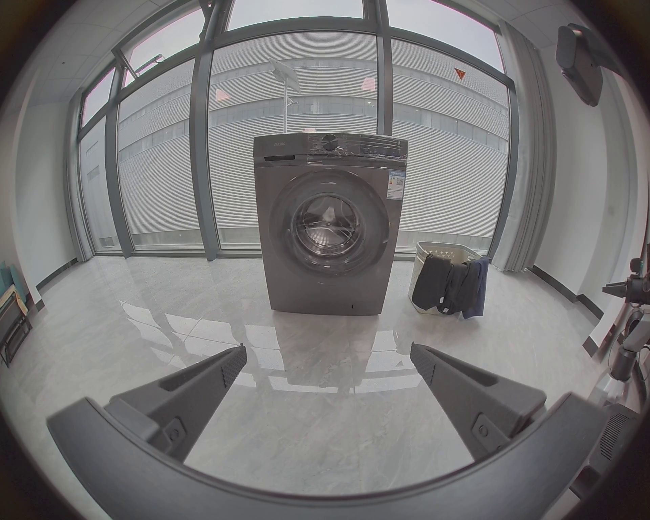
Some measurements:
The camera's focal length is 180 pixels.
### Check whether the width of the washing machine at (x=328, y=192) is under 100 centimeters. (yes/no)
yes

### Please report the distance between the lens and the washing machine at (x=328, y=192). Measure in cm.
I'd estimate 64.1 centimeters.

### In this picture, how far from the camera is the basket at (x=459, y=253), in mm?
Roughly 957 millimeters from the viewpoint.

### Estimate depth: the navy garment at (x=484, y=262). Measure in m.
0.719 meters.

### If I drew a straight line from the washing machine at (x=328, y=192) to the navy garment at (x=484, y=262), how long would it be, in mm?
Straight line: 861 millimeters.

